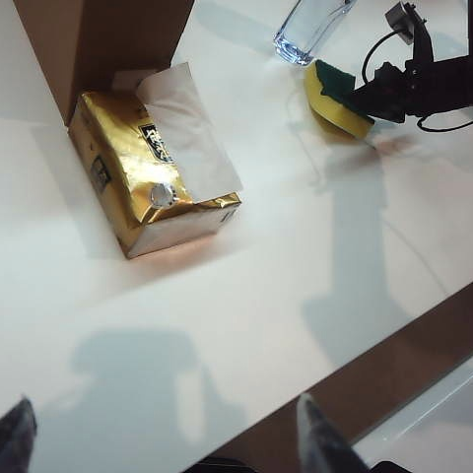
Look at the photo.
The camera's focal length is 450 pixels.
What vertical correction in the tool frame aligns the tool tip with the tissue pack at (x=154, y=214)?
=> 7.2 cm down
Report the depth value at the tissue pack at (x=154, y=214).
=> 34.5 cm
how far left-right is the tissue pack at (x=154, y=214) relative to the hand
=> 3.6 cm left
